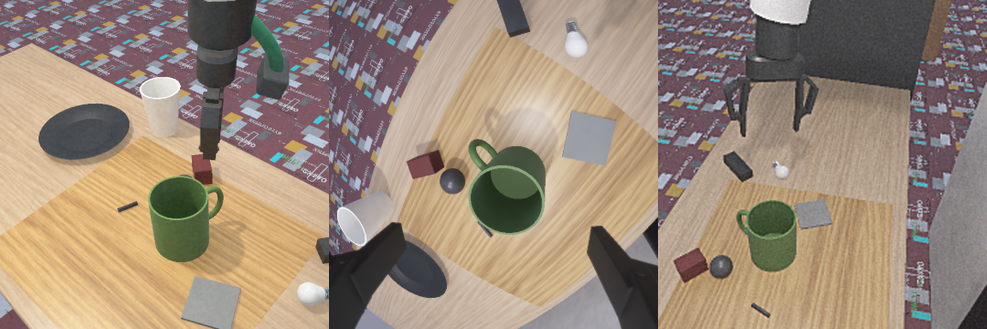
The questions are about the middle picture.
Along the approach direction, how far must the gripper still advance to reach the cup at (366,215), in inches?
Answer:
8.4 inches
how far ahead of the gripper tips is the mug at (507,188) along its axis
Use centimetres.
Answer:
25.5 centimetres
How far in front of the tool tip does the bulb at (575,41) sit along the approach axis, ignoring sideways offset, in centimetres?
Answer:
20.0 centimetres
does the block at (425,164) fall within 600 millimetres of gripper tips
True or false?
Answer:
True
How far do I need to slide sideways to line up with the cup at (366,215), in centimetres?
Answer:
Left: 25.9 centimetres
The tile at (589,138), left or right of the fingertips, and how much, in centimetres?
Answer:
Right: 11.9 centimetres
